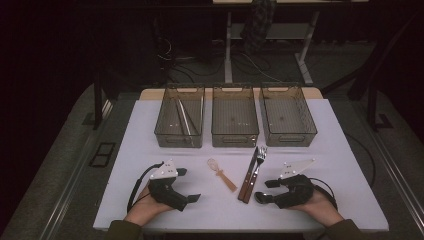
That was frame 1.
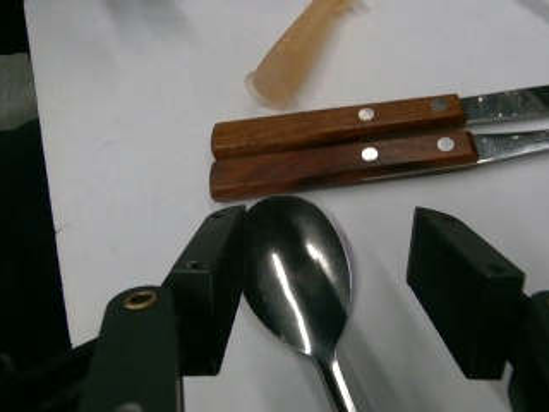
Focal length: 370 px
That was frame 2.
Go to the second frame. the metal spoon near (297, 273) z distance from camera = 105 millimeters
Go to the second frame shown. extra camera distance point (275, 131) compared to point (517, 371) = 82 millimeters
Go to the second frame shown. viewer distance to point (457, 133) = 129 millimeters
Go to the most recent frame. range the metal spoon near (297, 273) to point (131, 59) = 168 millimeters
